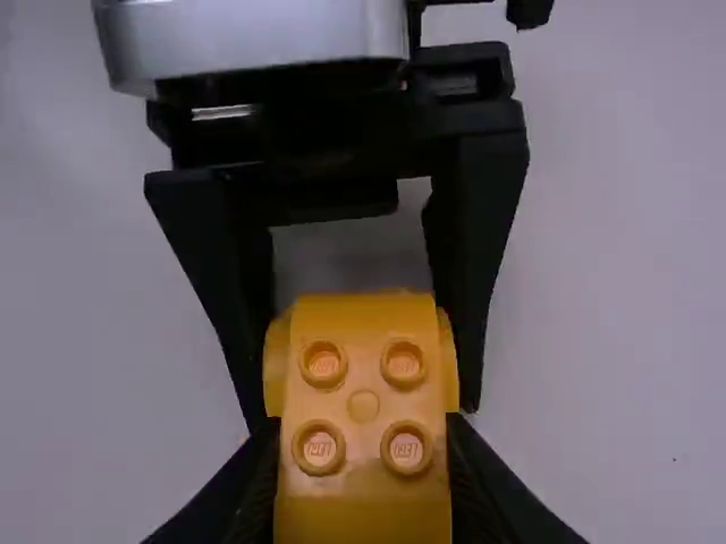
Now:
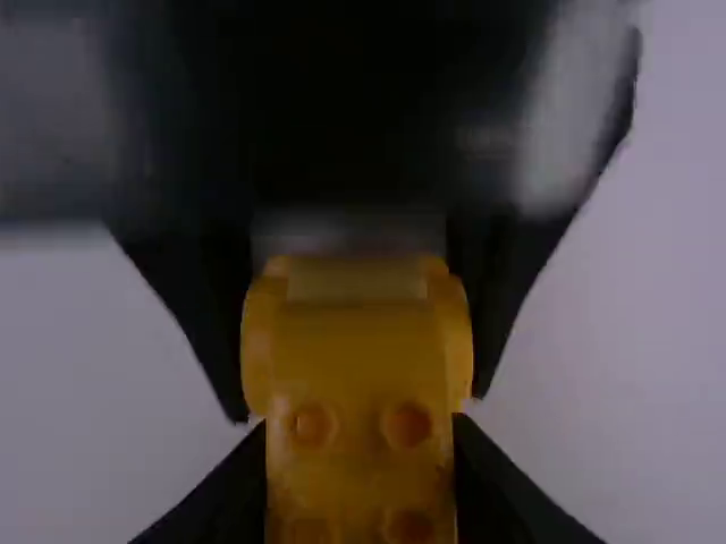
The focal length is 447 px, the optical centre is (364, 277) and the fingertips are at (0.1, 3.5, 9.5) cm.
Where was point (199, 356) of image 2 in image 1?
[228, 364]
